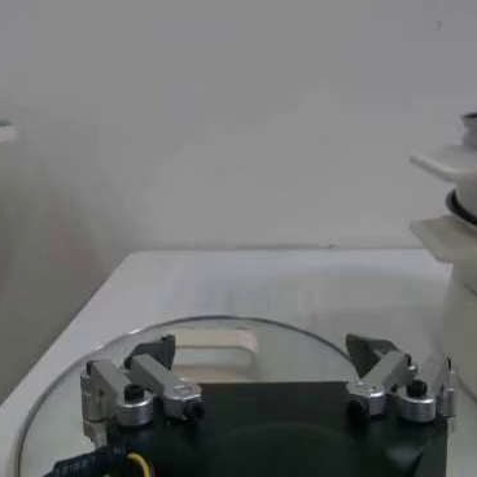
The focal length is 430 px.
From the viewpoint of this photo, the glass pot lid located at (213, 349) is 323 mm away.
